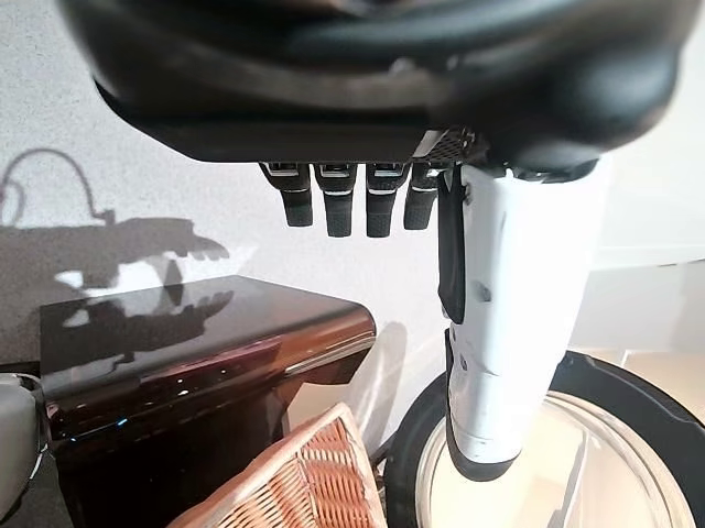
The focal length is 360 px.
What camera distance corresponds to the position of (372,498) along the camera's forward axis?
1.022 feet

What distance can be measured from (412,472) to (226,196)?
56.1 cm

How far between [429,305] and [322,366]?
71.8 centimetres

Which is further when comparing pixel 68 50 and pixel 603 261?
pixel 603 261

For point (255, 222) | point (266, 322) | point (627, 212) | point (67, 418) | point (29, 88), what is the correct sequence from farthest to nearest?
point (627, 212)
point (255, 222)
point (29, 88)
point (266, 322)
point (67, 418)

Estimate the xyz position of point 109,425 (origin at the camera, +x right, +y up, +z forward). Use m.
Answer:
(-0.160, -0.107, 0.223)

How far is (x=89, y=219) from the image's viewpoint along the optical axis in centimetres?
53.2

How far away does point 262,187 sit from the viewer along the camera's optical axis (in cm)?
72.1

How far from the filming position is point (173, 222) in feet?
1.994

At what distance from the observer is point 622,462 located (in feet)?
1.141

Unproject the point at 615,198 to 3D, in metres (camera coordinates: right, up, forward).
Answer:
(1.042, 0.241, 1.435)

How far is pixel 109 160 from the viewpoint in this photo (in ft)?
1.817

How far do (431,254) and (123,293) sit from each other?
0.774 metres

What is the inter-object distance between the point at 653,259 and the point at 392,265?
1253mm

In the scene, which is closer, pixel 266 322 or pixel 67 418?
pixel 67 418

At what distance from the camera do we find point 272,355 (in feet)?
1.014

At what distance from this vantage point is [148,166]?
1.927 feet

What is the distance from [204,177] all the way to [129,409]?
19.70 inches

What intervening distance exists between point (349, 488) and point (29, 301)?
49.6 centimetres

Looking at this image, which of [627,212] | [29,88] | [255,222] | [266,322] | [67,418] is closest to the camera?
[67,418]

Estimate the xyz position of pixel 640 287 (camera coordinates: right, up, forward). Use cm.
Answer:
(104.6, -11.4, 130.6)

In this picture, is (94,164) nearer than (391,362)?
Yes

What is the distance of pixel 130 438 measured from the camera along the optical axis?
0.767ft
